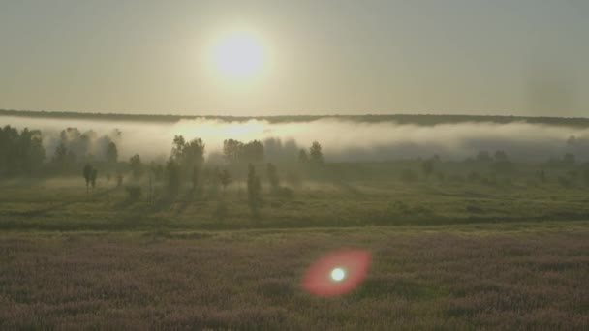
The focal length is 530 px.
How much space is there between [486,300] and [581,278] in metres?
6.27

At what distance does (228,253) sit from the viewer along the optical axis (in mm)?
27953

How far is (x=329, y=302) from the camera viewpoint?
16.5 metres

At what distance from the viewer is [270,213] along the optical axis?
72.7 m

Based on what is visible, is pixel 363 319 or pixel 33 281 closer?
pixel 363 319

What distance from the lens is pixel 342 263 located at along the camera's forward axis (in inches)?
971

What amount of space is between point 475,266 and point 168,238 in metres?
23.2

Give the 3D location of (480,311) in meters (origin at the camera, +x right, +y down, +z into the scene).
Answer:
(5.43, 4.24, 15.44)

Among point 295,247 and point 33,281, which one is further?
point 295,247

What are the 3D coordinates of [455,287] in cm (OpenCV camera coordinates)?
(562, 427, 1850)

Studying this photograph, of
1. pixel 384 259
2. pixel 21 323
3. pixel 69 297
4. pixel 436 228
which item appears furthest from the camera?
pixel 436 228

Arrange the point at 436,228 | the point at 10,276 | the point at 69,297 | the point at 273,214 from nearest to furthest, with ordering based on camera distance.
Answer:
the point at 69,297, the point at 10,276, the point at 436,228, the point at 273,214

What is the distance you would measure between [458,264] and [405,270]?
2662 mm

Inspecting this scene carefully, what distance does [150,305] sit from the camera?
15.6 m

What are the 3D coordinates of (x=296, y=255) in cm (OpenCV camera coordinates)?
(13, 470, 2752)

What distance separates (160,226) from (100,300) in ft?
149

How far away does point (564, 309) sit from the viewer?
50.4 ft

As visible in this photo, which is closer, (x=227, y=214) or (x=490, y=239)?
(x=490, y=239)

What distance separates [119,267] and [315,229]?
108 feet

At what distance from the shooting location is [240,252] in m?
28.5

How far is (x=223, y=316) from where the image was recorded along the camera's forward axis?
14008 millimetres

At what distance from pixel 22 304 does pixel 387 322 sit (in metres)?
10.4

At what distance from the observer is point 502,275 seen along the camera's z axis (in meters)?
20.8
